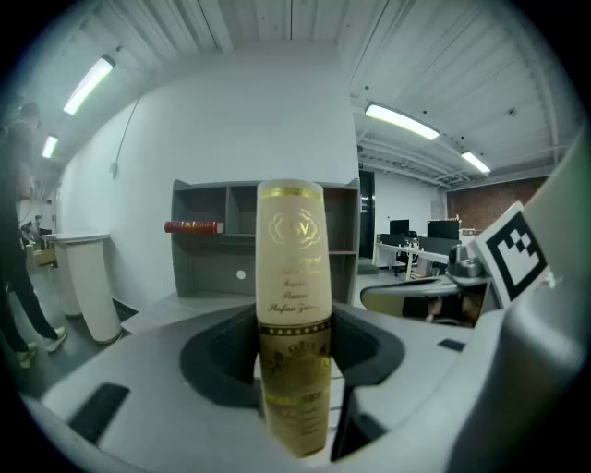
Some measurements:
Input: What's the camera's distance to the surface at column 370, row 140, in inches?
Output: 86.2
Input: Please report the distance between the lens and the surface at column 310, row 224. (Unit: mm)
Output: 90
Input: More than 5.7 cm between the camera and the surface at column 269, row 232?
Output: yes
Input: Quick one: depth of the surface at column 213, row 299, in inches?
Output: 24.2
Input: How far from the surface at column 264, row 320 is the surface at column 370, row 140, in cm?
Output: 320.3
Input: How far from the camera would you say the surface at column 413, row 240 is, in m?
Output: 2.294
